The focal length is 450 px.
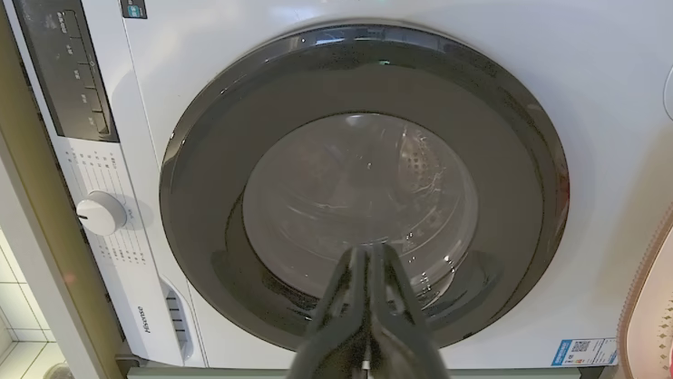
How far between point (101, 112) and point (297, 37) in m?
0.25

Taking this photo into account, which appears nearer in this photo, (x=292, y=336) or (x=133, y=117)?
(x=133, y=117)

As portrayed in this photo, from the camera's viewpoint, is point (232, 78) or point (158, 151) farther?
point (158, 151)

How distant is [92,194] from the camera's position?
1.828ft

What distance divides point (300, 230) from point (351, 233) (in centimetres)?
6.9

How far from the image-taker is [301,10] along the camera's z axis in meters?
0.43

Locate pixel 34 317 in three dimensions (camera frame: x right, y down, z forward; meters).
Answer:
(-0.878, 0.374, 1.331)

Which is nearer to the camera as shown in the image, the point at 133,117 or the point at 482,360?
the point at 133,117

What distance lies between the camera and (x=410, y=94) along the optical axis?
451mm

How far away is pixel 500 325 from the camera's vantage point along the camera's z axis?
0.67 meters

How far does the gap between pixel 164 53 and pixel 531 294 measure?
574mm

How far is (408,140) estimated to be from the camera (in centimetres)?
53.4

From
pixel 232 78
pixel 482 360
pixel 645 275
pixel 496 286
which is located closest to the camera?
pixel 232 78

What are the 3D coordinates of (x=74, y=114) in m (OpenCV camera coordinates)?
(-0.294, -0.084, 0.515)

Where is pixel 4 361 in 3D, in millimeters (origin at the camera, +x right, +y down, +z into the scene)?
(-953, 495, 1312)

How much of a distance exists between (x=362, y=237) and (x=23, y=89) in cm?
44.8

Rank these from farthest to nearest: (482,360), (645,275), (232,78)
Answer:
1. (482,360)
2. (645,275)
3. (232,78)

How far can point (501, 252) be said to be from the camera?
1.827ft

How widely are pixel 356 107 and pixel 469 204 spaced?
0.21m

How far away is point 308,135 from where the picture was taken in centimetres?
51.7

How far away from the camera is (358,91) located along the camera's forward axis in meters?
0.45

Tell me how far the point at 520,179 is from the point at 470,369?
1.305 feet

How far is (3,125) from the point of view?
0.52 m
